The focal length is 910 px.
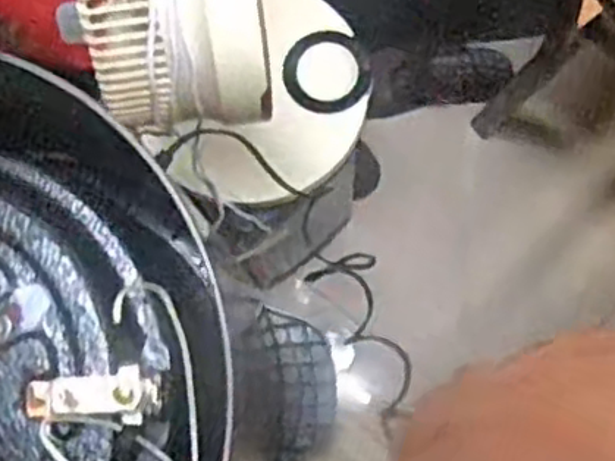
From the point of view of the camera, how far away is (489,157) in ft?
5.012

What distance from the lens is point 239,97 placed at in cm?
65.6

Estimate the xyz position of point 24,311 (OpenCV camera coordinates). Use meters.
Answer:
(-0.105, 0.030, 0.341)

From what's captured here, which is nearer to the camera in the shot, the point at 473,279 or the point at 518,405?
the point at 518,405

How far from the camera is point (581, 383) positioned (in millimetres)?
391

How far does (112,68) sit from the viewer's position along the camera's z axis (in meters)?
0.635

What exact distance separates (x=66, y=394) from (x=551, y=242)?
1.361 metres

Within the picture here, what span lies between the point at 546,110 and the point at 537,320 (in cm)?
37.5

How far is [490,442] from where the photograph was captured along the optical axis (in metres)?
0.395

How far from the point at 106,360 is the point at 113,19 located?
0.335m

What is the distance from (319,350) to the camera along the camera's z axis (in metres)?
0.491

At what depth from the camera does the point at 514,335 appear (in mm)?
1600

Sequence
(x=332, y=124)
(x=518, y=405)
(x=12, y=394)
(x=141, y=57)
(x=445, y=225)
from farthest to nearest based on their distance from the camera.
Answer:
(x=445, y=225), (x=332, y=124), (x=141, y=57), (x=518, y=405), (x=12, y=394)

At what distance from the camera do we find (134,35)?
61.7 centimetres

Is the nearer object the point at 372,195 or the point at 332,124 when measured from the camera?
the point at 332,124

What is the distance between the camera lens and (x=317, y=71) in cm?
99.5

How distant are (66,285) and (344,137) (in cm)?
68.1

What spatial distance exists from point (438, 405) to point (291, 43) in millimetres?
695

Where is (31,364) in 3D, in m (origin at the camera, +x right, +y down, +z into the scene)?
(-0.101, 0.049, 0.337)

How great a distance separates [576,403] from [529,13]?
1.126 meters

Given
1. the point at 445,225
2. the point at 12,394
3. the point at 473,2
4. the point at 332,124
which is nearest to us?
the point at 12,394

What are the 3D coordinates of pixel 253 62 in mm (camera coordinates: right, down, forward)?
(-38, -118, 630)

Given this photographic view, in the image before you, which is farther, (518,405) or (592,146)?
(592,146)
